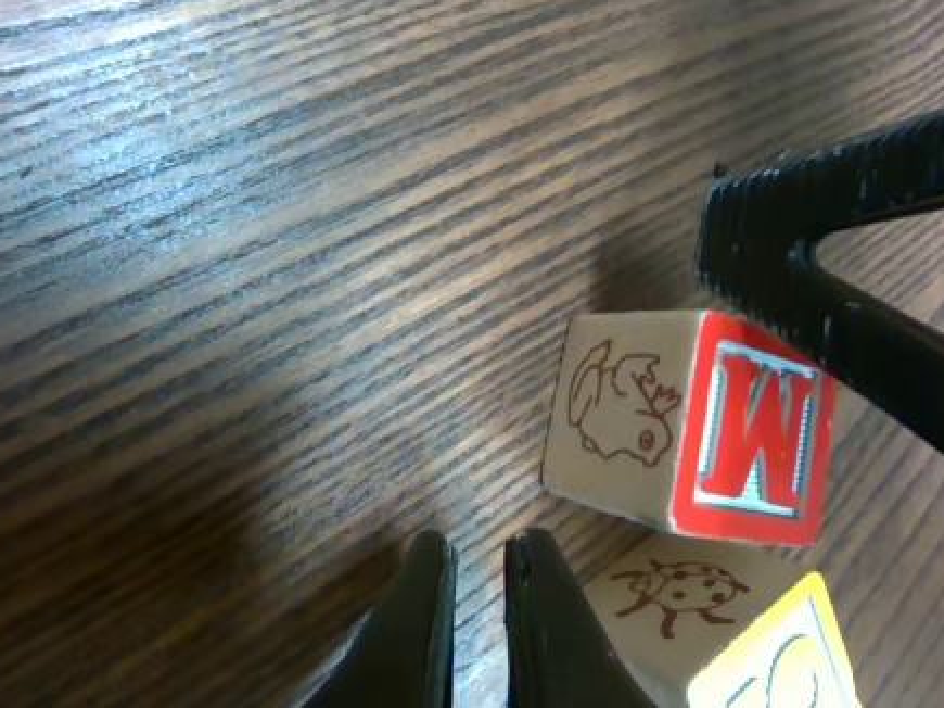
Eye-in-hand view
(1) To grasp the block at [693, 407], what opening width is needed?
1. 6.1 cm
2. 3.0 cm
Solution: 2.
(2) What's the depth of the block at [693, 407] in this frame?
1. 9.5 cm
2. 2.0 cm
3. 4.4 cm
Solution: 1.
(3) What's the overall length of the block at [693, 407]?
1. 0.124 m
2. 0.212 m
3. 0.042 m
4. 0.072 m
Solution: 3.
